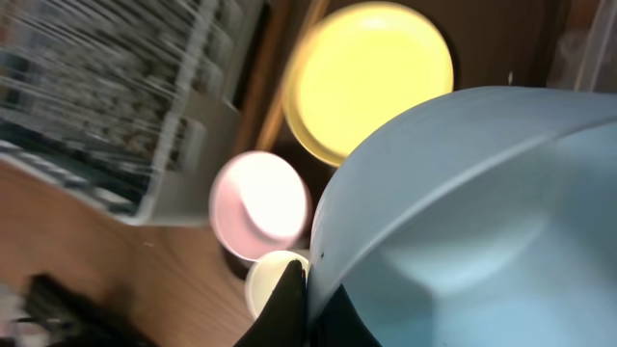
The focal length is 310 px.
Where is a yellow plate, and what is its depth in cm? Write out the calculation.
Pixel: (369, 66)
Endpoints: (288, 121), (432, 25)
Apparent span = √((432 - 288)² + (121 - 25)²) = 173 px
Actual span ≈ 18.6 cm
Depth = focal length · actual span / apparent span = 310 · 18.6 / 173 = 33.3 cm
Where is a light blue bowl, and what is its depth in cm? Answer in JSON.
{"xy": [410, 246], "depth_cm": 13.8}
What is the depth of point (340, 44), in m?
0.373
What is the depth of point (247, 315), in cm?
39.0
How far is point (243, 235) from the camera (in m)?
0.374
